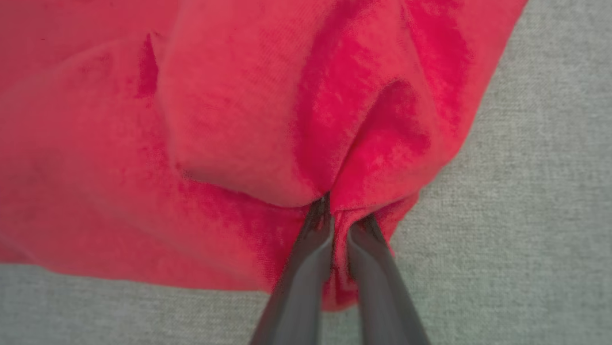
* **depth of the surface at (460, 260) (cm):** 9.9
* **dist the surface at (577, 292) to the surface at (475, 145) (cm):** 6.4
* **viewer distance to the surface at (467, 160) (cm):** 10.5
